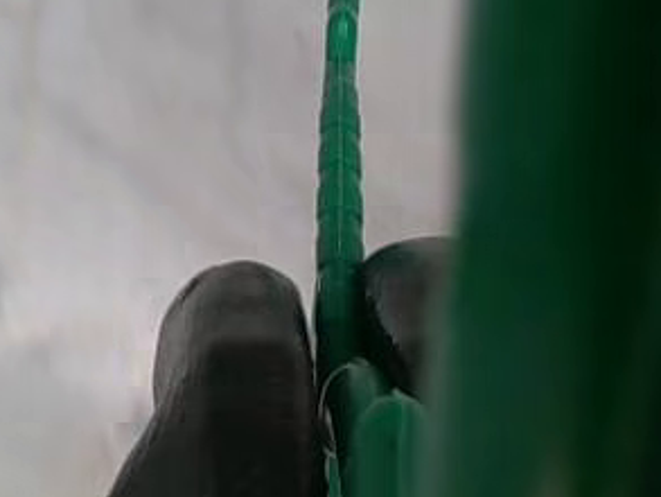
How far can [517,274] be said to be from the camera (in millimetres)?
103

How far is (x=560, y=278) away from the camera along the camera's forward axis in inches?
4.11

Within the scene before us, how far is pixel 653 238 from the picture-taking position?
5.38 inches

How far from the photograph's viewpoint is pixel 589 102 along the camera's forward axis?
0.131 m

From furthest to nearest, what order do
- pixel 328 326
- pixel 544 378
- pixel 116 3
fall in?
pixel 116 3 > pixel 328 326 > pixel 544 378

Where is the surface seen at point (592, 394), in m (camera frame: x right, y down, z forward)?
(0.026, 0.015, 0.093)

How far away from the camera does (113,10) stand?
66.0 cm

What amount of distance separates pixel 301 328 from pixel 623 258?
0.146ft

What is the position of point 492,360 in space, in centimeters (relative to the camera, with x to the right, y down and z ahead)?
(1.6, 1.1, 9.2)

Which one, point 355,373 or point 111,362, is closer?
point 355,373

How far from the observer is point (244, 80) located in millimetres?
660

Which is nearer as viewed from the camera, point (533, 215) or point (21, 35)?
point (533, 215)

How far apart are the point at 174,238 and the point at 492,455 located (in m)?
0.599

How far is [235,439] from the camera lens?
73 mm

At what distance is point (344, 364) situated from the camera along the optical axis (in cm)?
10.6

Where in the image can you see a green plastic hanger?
(598, 154)

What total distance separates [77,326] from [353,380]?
0.606 meters

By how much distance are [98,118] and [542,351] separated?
611 millimetres
